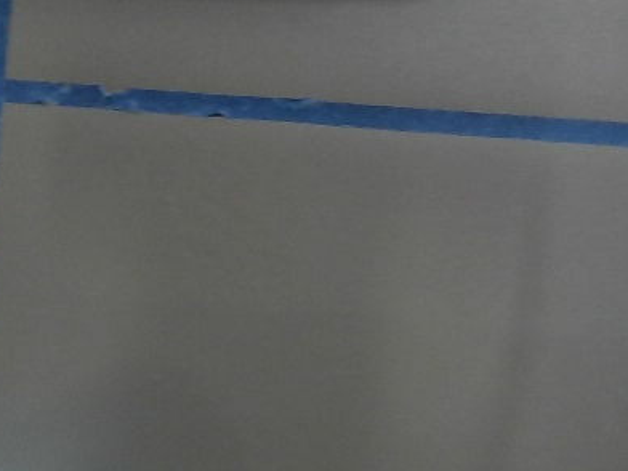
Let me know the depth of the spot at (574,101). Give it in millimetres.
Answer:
296 mm
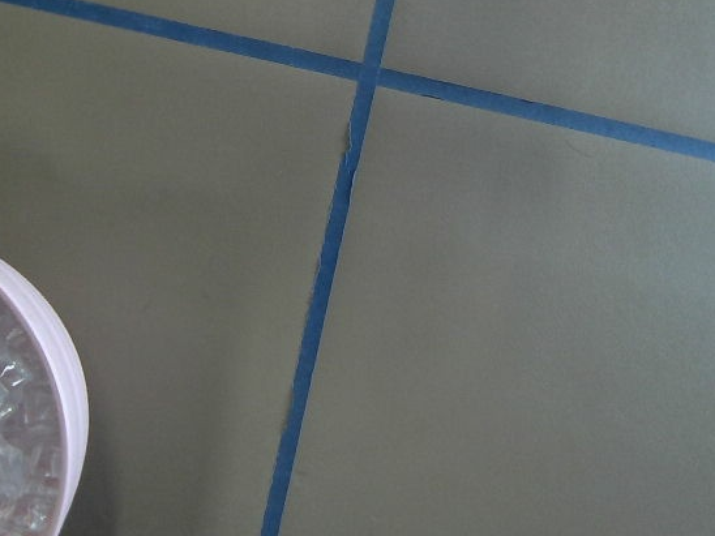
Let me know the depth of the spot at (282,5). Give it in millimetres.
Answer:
329 mm
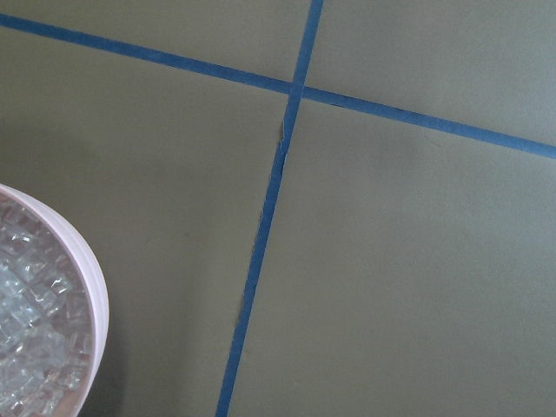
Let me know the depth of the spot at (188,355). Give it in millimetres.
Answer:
343 mm
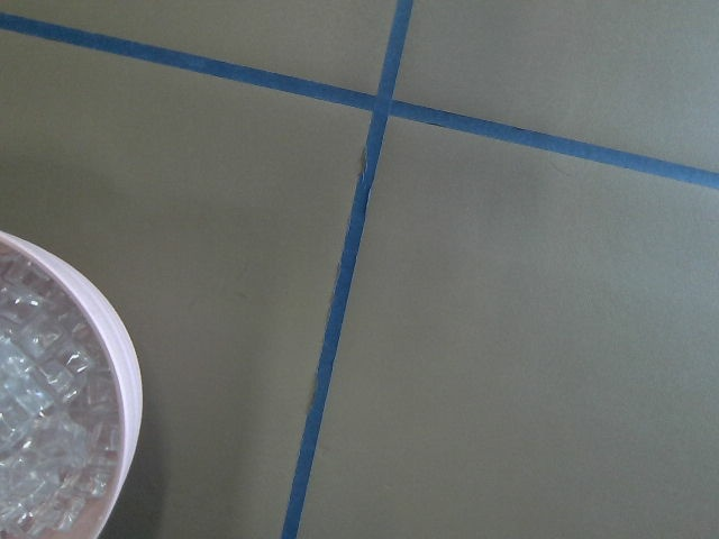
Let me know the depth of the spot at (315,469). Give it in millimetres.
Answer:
344 mm
